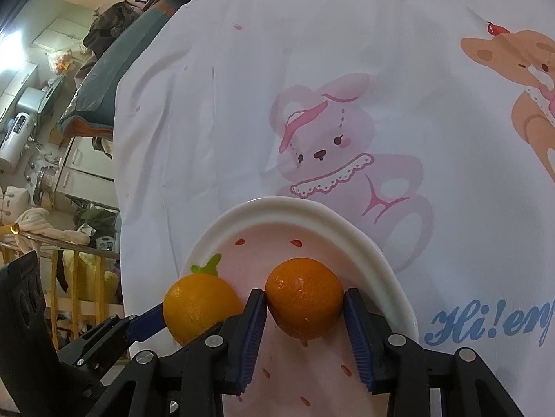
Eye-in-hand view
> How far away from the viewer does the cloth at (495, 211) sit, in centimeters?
8.6 cm from the camera.
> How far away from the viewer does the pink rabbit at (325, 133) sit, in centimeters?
15.0 cm from the camera.
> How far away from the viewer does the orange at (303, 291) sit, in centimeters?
11.3 cm from the camera.
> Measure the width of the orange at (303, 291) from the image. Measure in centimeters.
My estimate is 3.9 cm.
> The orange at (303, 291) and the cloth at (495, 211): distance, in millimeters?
Straight line: 99 mm.
